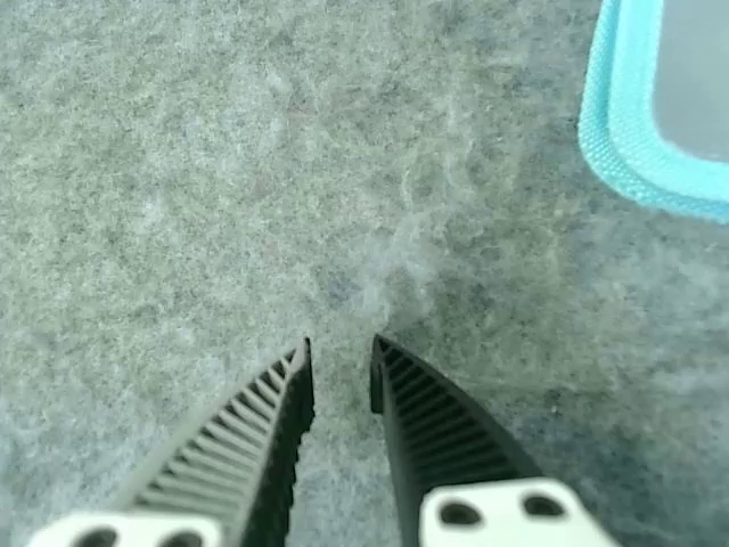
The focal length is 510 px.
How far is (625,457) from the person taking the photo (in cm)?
13.0

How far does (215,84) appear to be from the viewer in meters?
0.176

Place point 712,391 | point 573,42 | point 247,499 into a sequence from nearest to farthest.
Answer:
point 247,499 < point 712,391 < point 573,42

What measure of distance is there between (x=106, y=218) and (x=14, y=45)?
9.0 cm

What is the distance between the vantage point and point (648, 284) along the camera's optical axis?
13.7cm

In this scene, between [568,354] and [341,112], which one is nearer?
[568,354]

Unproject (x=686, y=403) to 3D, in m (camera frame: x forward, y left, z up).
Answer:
(0.130, -0.082, -0.032)

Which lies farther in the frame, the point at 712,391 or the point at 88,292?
the point at 88,292

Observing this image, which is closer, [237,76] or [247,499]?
[247,499]

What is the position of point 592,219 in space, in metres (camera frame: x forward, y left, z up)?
(0.142, -0.064, 0.016)

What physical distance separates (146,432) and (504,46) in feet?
0.518

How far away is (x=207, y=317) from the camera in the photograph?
0.512 ft

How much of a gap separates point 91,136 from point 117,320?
0.225 ft

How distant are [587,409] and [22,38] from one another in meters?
0.237

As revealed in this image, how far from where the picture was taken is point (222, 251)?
16.0 centimetres

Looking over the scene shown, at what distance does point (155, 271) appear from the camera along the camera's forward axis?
0.163 m

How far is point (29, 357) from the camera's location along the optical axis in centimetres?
16.4

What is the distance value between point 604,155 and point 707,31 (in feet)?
0.170

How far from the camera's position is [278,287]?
154 mm

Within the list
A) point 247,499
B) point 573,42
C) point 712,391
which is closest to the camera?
point 247,499

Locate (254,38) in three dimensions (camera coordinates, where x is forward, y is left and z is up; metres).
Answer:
(0.177, 0.037, 0.082)

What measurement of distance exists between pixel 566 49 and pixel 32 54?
191 mm

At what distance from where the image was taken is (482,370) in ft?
0.458
